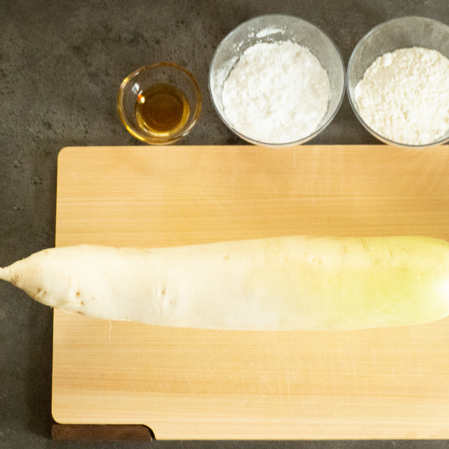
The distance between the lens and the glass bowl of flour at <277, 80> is 46 centimetres.
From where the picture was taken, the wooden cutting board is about 48 centimetres away.
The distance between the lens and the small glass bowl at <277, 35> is 49 centimetres.
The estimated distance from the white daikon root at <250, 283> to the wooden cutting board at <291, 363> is 9 centimetres.
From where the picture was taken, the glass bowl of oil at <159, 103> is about 50 centimetres away.
